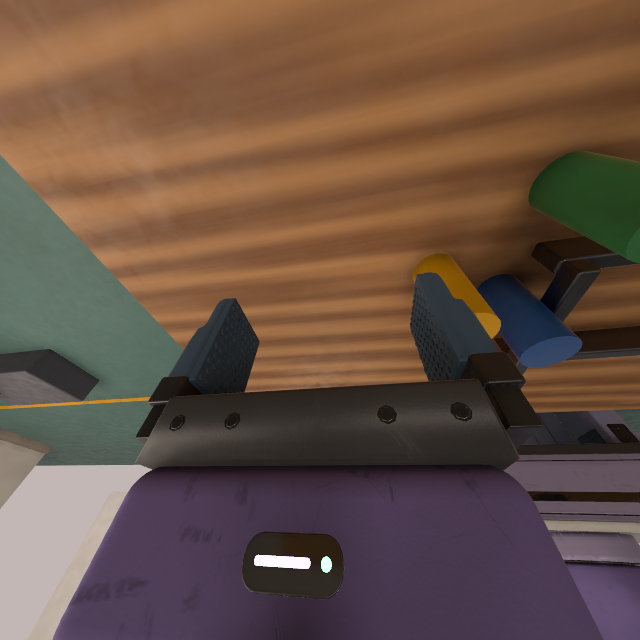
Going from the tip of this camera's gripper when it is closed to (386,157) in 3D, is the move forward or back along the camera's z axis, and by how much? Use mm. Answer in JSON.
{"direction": "forward", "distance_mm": 67}

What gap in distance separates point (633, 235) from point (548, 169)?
97 mm

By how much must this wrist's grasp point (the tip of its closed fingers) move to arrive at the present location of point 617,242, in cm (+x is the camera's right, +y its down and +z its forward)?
(19.0, -4.6, 1.7)

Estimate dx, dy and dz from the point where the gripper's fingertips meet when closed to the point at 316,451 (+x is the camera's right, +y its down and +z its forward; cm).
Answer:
(-0.4, 3.6, -7.6)

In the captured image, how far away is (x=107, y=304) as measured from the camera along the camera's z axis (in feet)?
4.489

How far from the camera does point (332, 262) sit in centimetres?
27.0

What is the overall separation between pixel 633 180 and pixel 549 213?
54mm

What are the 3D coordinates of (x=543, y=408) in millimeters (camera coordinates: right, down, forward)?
(488, 193, 497)

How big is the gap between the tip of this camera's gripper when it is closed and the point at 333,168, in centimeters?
15.2

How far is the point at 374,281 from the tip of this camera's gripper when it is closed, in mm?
174

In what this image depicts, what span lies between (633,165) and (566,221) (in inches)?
1.60

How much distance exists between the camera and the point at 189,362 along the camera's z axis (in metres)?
0.094

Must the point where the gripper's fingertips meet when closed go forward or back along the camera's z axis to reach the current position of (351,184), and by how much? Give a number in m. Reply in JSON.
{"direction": "forward", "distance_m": 0.082}

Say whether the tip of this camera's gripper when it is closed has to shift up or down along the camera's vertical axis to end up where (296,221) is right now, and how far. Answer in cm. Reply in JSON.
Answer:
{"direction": "up", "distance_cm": 9.9}

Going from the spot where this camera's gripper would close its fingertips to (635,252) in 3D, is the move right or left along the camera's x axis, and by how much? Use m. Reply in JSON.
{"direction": "right", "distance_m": 0.198}

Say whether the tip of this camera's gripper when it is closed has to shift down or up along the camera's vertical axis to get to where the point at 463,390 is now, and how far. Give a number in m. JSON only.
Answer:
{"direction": "down", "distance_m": 0.023}

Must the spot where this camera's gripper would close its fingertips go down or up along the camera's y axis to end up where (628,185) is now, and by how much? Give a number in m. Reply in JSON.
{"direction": "up", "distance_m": 0.081}

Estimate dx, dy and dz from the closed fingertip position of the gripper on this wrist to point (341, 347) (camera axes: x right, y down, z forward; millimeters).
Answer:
(32, 50, 247)

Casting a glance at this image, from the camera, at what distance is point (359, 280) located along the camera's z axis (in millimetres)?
286

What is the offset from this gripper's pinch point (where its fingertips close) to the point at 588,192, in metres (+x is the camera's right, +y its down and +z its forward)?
(0.189, -0.087, 0.032)
